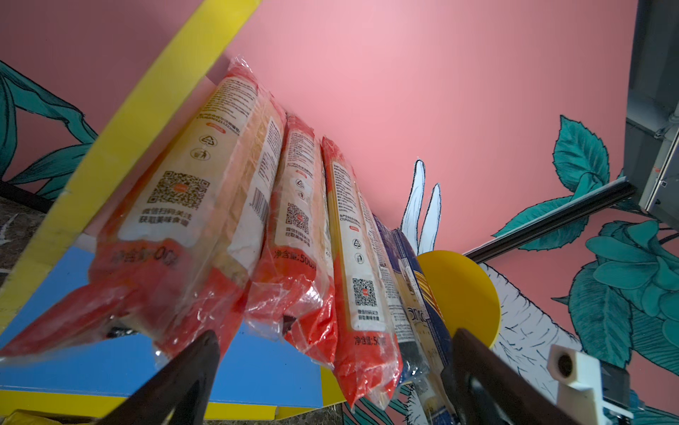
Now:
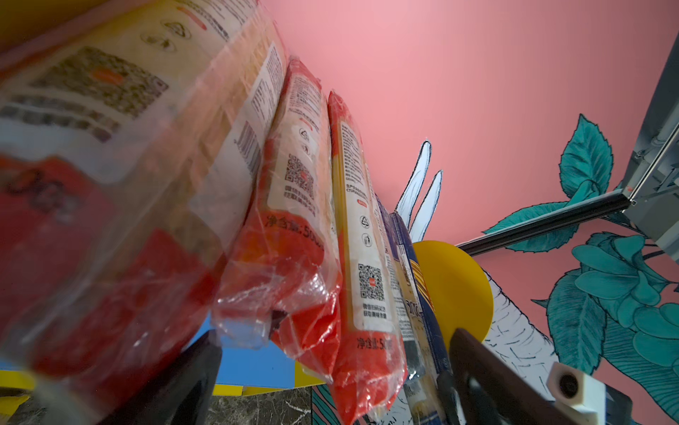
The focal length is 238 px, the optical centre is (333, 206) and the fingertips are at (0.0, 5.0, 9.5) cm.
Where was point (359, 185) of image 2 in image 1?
[351, 213]
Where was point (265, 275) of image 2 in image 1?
[276, 290]
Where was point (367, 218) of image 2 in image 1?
[359, 240]
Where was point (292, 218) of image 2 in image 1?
[291, 250]
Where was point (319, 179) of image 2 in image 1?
[313, 216]
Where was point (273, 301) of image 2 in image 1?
[283, 308]
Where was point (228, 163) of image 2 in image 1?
[247, 220]
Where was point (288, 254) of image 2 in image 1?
[290, 275]
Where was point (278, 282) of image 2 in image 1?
[285, 294]
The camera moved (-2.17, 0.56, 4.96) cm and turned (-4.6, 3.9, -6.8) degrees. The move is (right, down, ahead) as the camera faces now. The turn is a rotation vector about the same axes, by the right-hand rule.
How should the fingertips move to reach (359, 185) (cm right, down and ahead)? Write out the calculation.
Match in image 1: (351, 213)
Lens distortion: small
With the camera's turn undone = (351, 213) rotated by (4.6, -3.9, 6.8) degrees = (335, 195)
Shift in x = 335 - 359 = -24 px
Pixels from centre = 335 - 333 = 2 px
Depth = (focal length · move right - pixels from centre · move ahead) / shift = (238 · (-2.17) - 2 · 4.96) / (-24) = (-516.46 - 9.92) / (-24) = -526.38 / (-24) = 21.9 cm
Right of the camera = (x - centre x) · depth / focal length = (359 - 333) · 21.9 / 238 = 2.4 cm
Down from the camera = (y - centre y) · depth / focal length = (185 - 206) · 21.9 / 238 = -1.9 cm
From the fingertips = (right, down, depth) - fingertips = (2.4, -1.9, 21.9) - (0.0, 5.0, 9.5) = (2.4, -6.9, 12.4) cm
Between the fingers? no
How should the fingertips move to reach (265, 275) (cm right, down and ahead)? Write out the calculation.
Match in image 1: (276, 290)
Lens distortion: small
With the camera's turn undone = (276, 290) rotated by (4.6, -3.9, 6.8) degrees = (252, 262)
Shift in x = 252 - 265 = -13 px
Pixels from centre = 252 - 333 = -81 px
Depth = (focal length · move right - pixels from centre · move ahead) / shift = (238 · (-2.17) - (-81) · 4.96) / (-13) = (-516.46 - (-401.76)) / (-13) = -114.7 / (-13) = 8.8 cm
Right of the camera = (x - centre x) · depth / focal length = (265 - 333) · 8.8 / 238 = -2.5 cm
Down from the camera = (y - centre y) · depth / focal length = (275 - 206) · 8.8 / 238 = 2.6 cm
From the fingertips = (right, down, depth) - fingertips = (-2.5, 2.6, 8.8) - (0.0, 5.0, 9.5) = (-2.5, -2.4, -0.7) cm
Between the fingers? no
